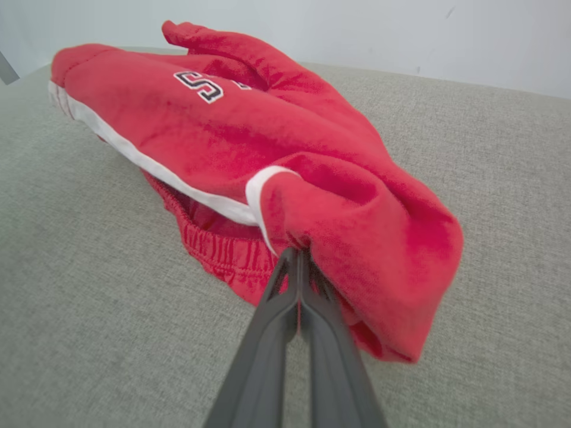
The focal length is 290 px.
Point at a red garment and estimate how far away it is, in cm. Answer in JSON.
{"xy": [259, 153], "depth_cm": 11.8}
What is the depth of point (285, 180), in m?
0.100
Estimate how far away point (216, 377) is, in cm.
11.7
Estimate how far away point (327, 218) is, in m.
0.087
